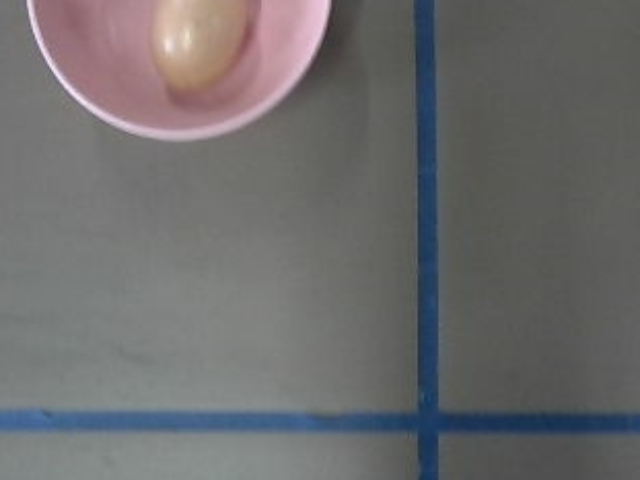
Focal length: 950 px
The distance from the camera to the point at (46, 44) is 16.4 inches.
The distance from the camera to the point at (101, 89) is 16.9 inches.
Along the camera's viewing axis, the point at (66, 367) is 18.7 inches out.
A straight line from the point at (626, 29) to the point at (66, 367) would be 12.7 inches long.
The point at (114, 384) sits 18.6 inches from the camera.
By my estimate, the point at (350, 357) is 18.5 inches from the camera.
